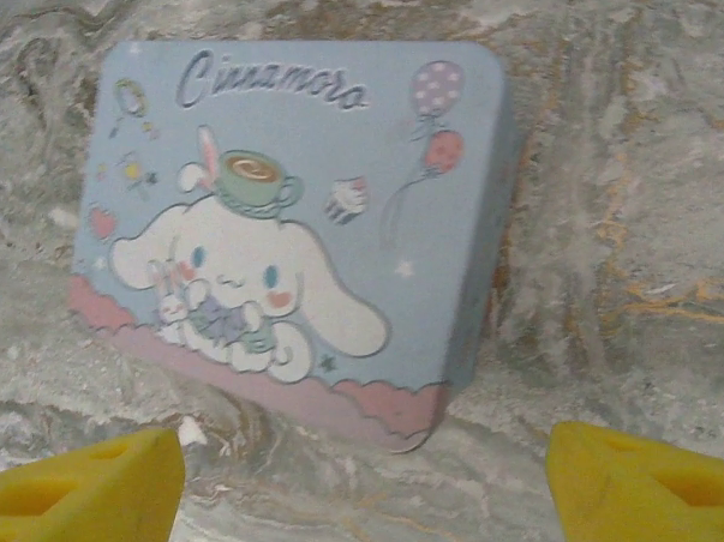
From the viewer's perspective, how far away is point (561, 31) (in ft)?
0.649

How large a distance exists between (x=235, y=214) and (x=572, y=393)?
0.153 m

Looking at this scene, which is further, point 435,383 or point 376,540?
point 376,540

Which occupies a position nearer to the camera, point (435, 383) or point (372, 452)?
point (435, 383)

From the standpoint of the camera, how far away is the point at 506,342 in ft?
0.673

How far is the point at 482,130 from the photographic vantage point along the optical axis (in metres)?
0.136

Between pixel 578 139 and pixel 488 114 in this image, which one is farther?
pixel 578 139

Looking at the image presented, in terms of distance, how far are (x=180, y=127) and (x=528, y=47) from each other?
15.1 centimetres

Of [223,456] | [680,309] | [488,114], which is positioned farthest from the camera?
[223,456]

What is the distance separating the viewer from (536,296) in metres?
0.200

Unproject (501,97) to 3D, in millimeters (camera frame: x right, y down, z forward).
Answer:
(40, -50, 135)

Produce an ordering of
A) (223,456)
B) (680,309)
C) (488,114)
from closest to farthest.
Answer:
(488,114) < (680,309) < (223,456)

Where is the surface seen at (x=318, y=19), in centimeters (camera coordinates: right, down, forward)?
(-2.3, -13.3, 24.6)

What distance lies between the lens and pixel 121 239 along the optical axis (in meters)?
0.197

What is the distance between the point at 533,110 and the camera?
0.202 m

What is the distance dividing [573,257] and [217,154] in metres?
0.148

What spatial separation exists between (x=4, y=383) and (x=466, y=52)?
40.2 cm

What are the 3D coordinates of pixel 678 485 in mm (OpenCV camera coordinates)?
(49, 33, 72)

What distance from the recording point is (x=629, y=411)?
185 millimetres

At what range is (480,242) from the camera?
0.148 m

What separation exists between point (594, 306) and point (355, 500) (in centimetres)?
14.7

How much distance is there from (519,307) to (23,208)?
35.8 cm

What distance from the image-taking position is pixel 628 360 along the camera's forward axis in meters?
0.186
